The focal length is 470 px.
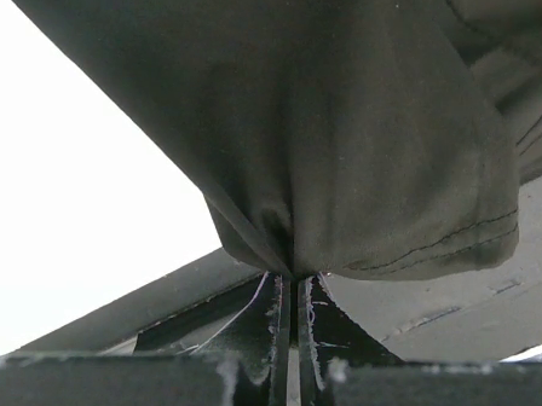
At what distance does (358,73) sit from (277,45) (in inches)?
1.34

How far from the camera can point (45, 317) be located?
0.258 metres

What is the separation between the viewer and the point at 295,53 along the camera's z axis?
187 millimetres

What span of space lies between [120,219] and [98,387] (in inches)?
8.05

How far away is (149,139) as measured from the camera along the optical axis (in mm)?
206

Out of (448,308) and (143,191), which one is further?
(448,308)

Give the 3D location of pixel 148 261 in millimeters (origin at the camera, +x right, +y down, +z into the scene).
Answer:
(-62, 30, 240)

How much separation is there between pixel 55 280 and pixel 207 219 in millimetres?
88

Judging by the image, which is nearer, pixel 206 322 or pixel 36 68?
pixel 36 68

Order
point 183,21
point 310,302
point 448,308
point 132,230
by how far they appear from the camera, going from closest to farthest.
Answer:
point 310,302 < point 183,21 < point 132,230 < point 448,308

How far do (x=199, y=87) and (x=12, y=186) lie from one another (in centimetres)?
9.9

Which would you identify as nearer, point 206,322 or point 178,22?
point 178,22

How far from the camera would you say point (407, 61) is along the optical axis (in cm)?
18.2

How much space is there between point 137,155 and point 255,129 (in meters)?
0.058

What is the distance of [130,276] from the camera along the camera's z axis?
245 millimetres

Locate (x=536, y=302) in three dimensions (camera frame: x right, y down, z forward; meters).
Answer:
(0.150, 0.056, 0.252)

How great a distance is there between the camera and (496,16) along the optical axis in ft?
0.597

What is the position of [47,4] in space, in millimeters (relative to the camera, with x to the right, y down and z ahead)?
(-81, -73, 176)

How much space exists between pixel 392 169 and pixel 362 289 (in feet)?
0.291

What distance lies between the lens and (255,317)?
0.318ft

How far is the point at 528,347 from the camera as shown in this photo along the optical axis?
26.6cm

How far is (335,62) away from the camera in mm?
182

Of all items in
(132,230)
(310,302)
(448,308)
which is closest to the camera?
(310,302)
